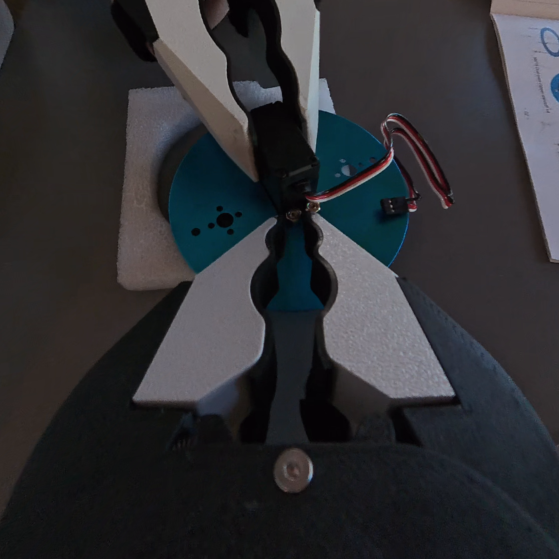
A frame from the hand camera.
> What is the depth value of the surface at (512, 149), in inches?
About 7.3 inches.
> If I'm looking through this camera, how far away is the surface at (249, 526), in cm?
The camera is 4.9 centimetres from the surface at (249, 526).
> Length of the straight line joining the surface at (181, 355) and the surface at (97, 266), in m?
That's roughly 0.112 metres.
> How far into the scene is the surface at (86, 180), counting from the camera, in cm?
Roughly 17.9 centimetres from the viewpoint.
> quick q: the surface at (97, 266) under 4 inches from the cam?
No.
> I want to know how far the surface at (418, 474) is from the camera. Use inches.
It's roughly 2.0 inches from the lens.
